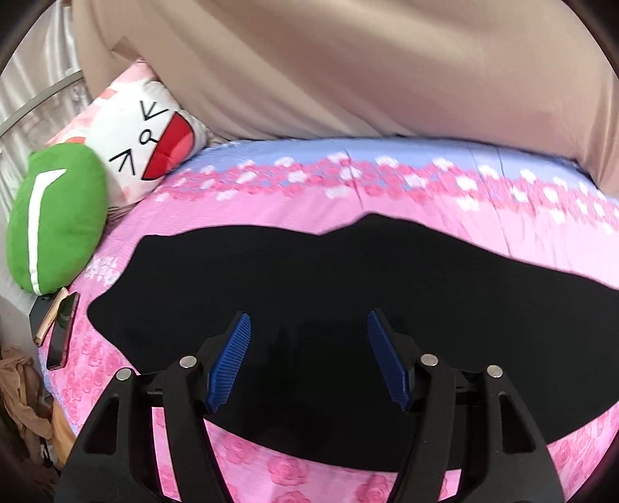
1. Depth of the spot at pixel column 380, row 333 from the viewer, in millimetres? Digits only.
99
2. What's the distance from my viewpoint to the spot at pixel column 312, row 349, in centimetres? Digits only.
17.8
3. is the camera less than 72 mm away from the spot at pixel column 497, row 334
No.
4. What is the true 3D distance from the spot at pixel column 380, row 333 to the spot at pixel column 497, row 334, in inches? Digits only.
5.7
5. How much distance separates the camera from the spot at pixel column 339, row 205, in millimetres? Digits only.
311
